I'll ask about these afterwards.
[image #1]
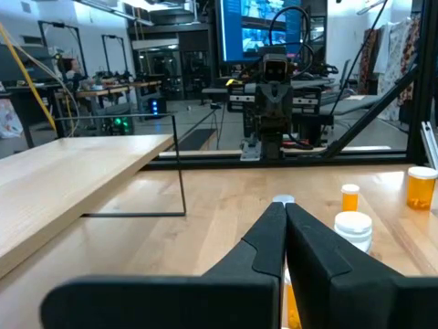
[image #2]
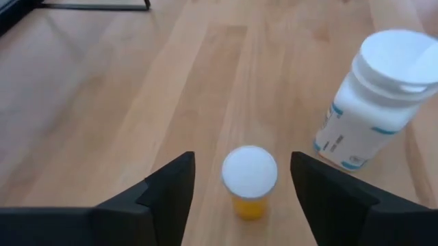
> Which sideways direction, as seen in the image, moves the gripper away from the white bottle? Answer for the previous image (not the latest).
Left
